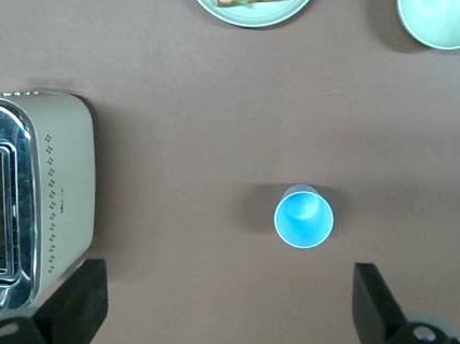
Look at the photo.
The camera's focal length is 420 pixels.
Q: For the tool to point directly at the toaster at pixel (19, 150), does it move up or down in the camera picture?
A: up
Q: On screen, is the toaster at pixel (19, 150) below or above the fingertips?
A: above
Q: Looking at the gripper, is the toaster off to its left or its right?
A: left
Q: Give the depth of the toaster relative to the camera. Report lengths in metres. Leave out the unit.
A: 0.446
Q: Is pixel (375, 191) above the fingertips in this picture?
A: yes
